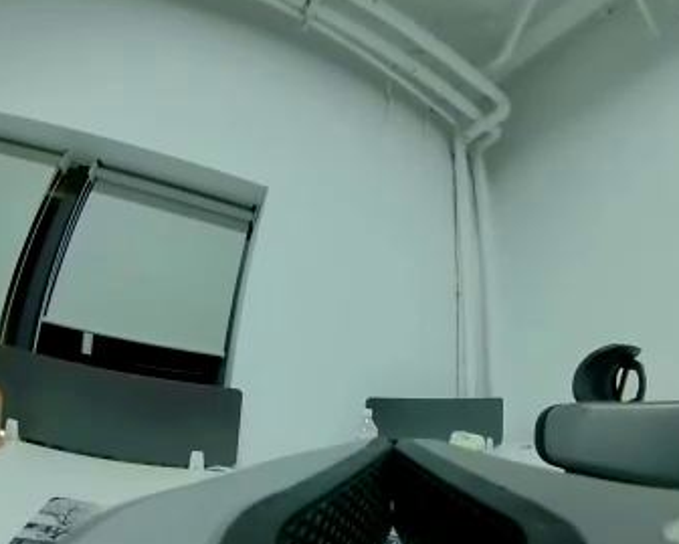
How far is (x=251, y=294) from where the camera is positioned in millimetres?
1072

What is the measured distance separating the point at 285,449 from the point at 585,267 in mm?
1562

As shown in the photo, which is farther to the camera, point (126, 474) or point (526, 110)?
point (526, 110)

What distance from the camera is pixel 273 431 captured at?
965 millimetres

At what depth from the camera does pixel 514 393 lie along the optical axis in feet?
4.438

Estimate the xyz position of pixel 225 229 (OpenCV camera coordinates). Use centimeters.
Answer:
(-48.5, -18.1, 128.2)

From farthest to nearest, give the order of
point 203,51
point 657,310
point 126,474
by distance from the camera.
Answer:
point 203,51 > point 657,310 > point 126,474

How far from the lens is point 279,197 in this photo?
1232 millimetres

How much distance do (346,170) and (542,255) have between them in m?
1.140

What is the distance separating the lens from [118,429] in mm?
706

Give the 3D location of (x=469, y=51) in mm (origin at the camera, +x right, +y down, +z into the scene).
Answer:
(962, -1765, 1993)

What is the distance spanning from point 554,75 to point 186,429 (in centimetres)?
280.2

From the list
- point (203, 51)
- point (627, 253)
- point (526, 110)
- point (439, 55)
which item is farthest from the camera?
point (526, 110)

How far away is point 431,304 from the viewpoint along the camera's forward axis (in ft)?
4.809

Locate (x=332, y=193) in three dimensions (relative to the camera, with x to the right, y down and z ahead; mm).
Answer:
(-35, -355, 1364)

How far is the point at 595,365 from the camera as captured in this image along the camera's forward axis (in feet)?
1.771

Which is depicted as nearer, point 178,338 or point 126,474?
point 126,474

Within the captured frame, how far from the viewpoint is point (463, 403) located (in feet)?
3.962

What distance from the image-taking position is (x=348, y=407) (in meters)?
1.117

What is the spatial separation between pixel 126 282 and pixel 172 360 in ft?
1.111

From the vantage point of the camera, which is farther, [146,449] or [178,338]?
[178,338]

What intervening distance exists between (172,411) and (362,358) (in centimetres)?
71.4

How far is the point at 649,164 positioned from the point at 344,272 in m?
1.594
